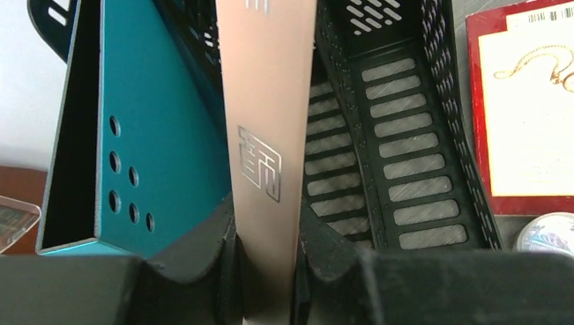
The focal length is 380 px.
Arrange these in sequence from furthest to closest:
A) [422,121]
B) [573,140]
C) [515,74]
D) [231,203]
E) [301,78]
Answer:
1. [422,121]
2. [515,74]
3. [573,140]
4. [231,203]
5. [301,78]

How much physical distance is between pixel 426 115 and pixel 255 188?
0.346 m

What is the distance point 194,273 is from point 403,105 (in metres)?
0.381

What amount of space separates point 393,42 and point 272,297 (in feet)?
1.242

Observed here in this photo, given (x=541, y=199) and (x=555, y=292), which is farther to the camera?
(x=541, y=199)

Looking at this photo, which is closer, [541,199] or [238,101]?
[238,101]

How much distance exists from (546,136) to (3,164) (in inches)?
24.42

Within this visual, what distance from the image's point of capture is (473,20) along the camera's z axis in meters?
0.376

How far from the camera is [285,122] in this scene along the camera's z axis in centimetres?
8.1

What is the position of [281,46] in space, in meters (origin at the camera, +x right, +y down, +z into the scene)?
(-0.001, -0.022, 0.072)

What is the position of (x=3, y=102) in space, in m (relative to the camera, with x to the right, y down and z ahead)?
(-0.336, -0.071, 0.431)

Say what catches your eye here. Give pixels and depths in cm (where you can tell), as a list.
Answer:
- teal folder [135, 132]
- tan folder [267, 70]: 7.7 cm

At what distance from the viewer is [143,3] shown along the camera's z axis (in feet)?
0.713

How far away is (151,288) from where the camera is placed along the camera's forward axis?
0.136ft

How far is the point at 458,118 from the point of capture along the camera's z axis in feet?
0.978

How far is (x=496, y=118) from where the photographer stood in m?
0.352

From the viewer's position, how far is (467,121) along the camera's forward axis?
37.5cm

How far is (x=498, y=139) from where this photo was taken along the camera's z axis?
1.142 feet
